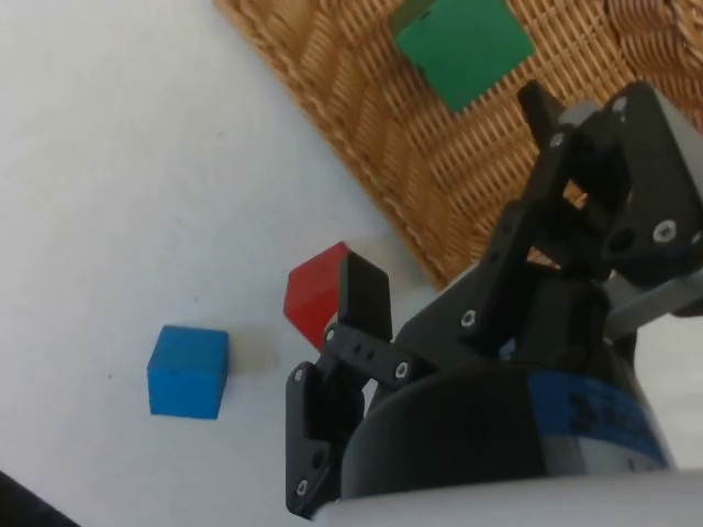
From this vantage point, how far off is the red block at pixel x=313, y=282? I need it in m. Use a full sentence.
The range from the camera to the red block at pixel x=313, y=282 is 0.449 m.
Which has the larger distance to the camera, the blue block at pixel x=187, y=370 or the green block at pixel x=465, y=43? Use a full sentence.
Between the green block at pixel x=465, y=43 and the blue block at pixel x=187, y=370, the one that lies farther from the camera is the blue block.
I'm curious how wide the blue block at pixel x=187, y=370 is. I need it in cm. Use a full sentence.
The width of the blue block at pixel x=187, y=370 is 5.7 cm.
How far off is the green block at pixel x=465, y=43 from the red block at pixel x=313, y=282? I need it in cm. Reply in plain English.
Straight-line distance, the red block at pixel x=313, y=282 to the green block at pixel x=465, y=43: 19.3 cm.
